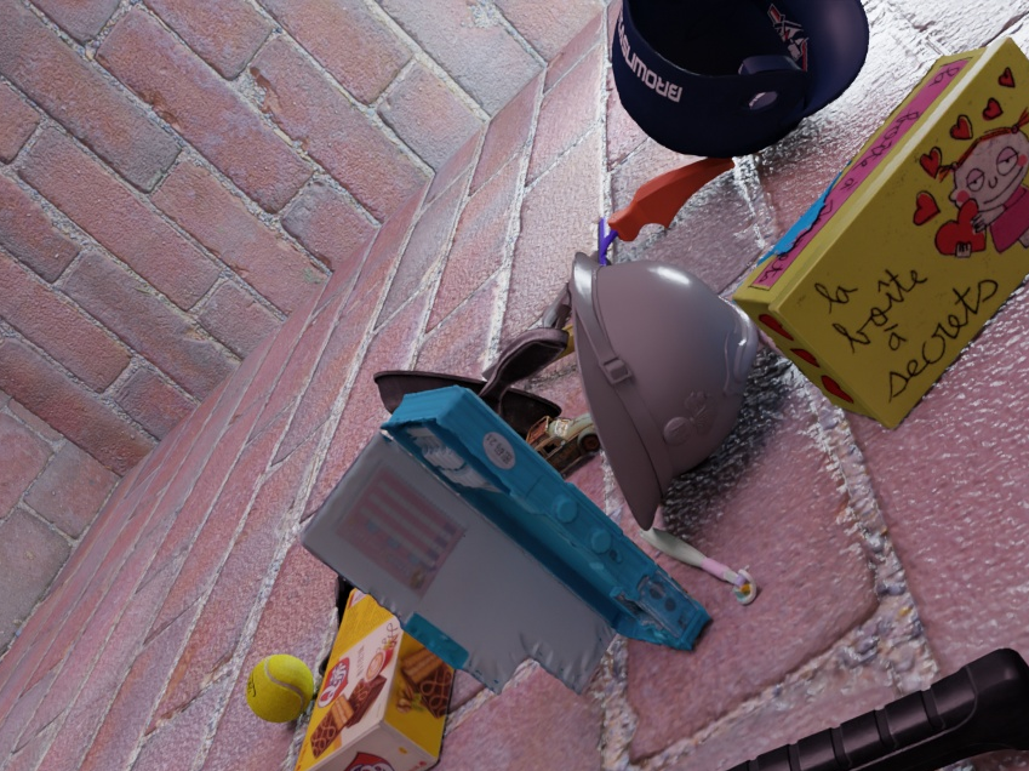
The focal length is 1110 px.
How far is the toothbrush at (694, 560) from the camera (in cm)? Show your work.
Opposite edges: (649, 528), (756, 597)
Actual size parallel to the image plane ≈ 8.7 cm
Size in the image = √((756 − 649)² + (597 − 528)²) = 127 px
Depth = focal length × actual size ÷ size in the image = 1110 × 8.7 ÷ 127 = 76.0 cm
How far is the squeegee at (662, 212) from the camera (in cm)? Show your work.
Opposite edges: (604, 265), (727, 158)
Actual size parallel to the image plane ≈ 18.5 cm
Size in the image = √((727 − 604)² + (265 − 158)²) = 163 px
Depth = focal length × actual size ÷ size in the image = 1110 × 18.5 ÷ 163 = 126.0 cm
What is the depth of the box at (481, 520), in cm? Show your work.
Opposite edges: (396, 409), (690, 649)
Actual size parallel to the image plane ≈ 23.4 cm
Size in the image = √((690 − 396)² + (649 − 409)²) = 380 px
Depth = focal length × actual size ÷ size in the image = 1110 × 23.4 ÷ 380 = 68.4 cm
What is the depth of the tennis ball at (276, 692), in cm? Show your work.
Opposite edges: (280, 653), (280, 723)
Actual size parallel to the image plane ≈ 6.9 cm
Size in the image = 723 − 653 = 70 px
Depth = focal length × actual size ÷ size in the image = 1110 × 6.9 ÷ 70 = 109.4 cm
